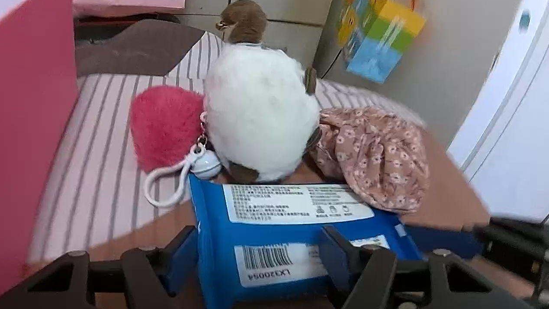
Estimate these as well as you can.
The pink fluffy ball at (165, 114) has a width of 4.3 cm.
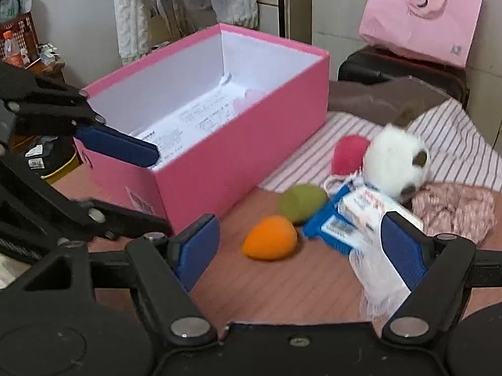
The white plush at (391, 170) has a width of 7.0 cm.
